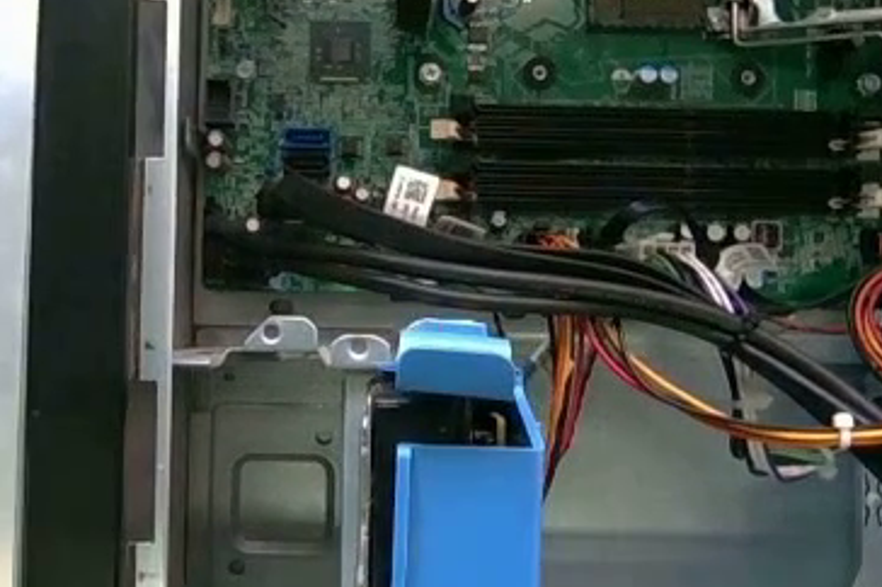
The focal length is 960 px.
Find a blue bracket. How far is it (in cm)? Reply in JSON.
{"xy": [466, 500], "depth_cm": 12.8}
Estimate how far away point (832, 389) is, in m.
0.265
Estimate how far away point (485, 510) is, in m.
0.128
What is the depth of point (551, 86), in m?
0.341
